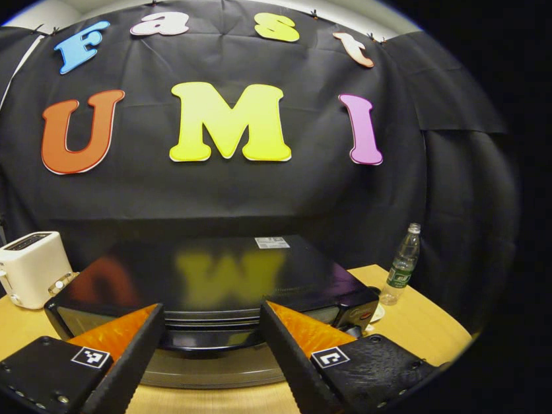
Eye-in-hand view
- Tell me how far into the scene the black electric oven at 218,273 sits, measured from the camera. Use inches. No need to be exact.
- around 8 inches
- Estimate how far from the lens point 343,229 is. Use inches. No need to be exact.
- around 25 inches
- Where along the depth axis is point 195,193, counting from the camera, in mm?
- around 479 millimeters
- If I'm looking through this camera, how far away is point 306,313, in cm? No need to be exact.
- around 15 centimeters
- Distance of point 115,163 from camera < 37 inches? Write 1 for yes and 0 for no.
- 1
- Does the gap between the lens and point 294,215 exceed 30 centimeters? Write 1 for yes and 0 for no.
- 1
